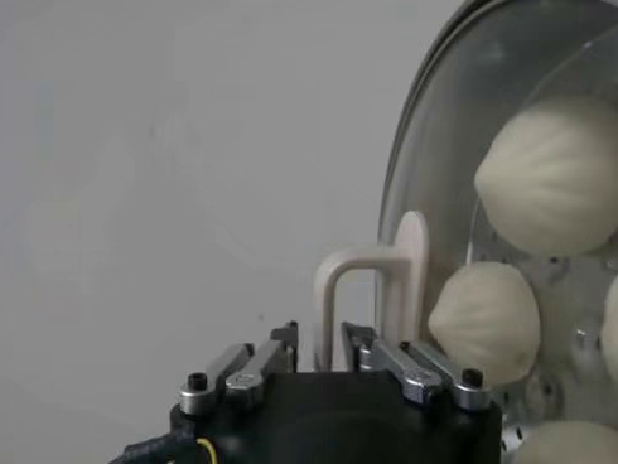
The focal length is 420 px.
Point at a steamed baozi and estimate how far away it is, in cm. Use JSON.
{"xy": [555, 174], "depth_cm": 17.8}
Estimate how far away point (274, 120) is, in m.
0.500
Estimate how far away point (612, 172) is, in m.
0.170
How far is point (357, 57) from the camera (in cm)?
50.1
